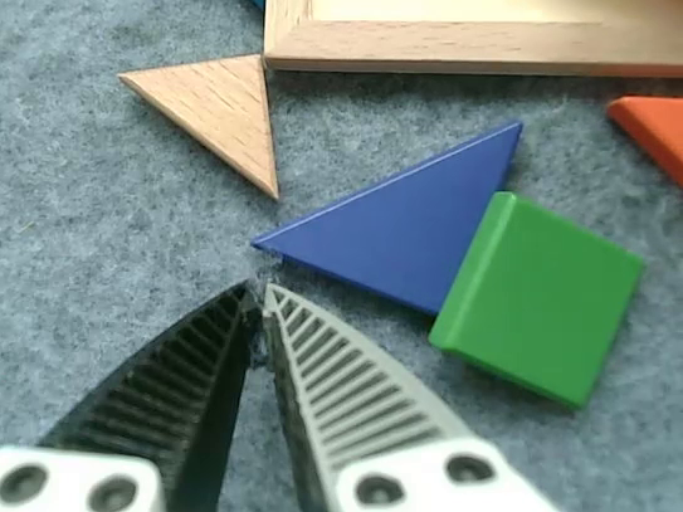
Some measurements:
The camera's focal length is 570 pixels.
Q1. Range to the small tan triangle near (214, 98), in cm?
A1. 13.3 centimeters

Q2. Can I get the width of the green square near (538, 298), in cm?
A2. 3.5 centimeters

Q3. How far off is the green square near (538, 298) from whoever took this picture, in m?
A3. 0.118 meters

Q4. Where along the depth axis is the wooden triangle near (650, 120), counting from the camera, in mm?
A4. 123 millimeters

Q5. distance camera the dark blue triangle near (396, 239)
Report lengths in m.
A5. 0.126 meters

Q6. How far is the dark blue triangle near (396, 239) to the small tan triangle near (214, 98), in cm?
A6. 5.3 centimeters

